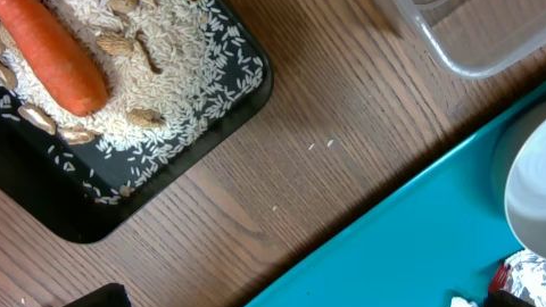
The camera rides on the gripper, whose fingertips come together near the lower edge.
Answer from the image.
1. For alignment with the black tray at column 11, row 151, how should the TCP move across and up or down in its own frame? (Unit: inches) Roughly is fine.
8 inches to the left; 1 inch down.
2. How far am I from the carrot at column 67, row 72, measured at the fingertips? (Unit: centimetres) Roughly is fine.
21 centimetres.
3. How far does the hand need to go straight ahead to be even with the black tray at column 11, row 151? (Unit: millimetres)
159 millimetres.
